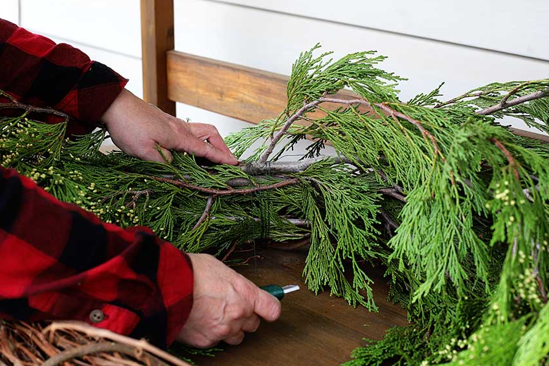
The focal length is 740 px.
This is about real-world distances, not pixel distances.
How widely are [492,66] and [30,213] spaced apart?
105cm

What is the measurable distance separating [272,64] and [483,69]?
0.58 metres

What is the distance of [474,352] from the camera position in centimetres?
61

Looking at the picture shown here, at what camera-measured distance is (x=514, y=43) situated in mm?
1401

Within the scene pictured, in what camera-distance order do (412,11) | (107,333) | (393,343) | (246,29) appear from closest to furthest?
1. (107,333)
2. (393,343)
3. (412,11)
4. (246,29)

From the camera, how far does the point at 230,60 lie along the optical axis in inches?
77.9

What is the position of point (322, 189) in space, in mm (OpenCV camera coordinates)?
(63, 9, 971)

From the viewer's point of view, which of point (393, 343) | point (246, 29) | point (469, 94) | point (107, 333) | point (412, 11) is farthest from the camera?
point (246, 29)

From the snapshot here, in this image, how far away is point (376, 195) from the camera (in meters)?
0.94

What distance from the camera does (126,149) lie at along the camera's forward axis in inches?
40.8

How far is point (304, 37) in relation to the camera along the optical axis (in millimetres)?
1769

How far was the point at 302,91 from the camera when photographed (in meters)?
1.04

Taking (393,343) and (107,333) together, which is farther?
(393,343)

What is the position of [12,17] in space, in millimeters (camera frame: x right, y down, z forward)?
(-968, -613, 2711)

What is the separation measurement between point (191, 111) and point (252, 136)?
1013 millimetres

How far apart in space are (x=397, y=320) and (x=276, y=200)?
25 cm

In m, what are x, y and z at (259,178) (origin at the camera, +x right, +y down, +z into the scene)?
(-0.02, -0.01, 1.03)

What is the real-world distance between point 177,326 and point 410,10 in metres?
1.03

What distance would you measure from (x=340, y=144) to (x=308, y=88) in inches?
4.4

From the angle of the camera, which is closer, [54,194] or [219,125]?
[54,194]

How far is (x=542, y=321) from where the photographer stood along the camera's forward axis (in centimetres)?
60

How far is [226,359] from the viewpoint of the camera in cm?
78

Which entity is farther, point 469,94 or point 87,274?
point 469,94
